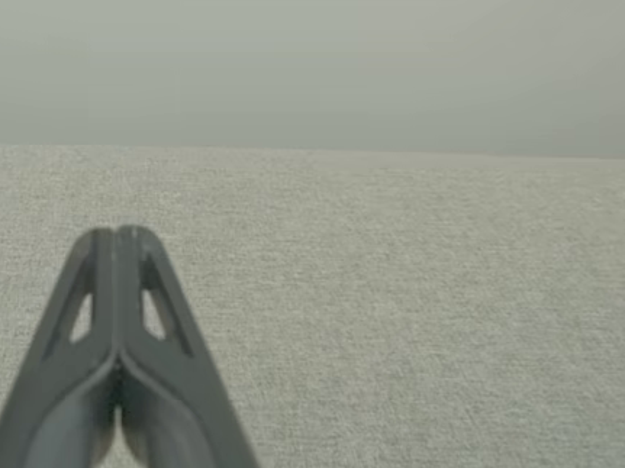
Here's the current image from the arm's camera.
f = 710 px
Measured from the camera, the spot at (518,291) is 37 centimeters away.
As far as I can tell, the spot at (16,171) is 40 centimeters from the camera.
Depth comparison of the spot at (419,193) and the spot at (440,39): the farther is the spot at (440,39).
The camera sees the spot at (545,145) at a depth of 78 centimeters.
Going straight from the spot at (419,193) to the spot at (518,291) covers 10 centimeters.
The spot at (16,171) and the spot at (440,39) are 43 centimeters apart.
The spot at (154,149) is at a depth of 45 centimeters.
The spot at (444,191) has a depth from the camera of 45 centimeters.
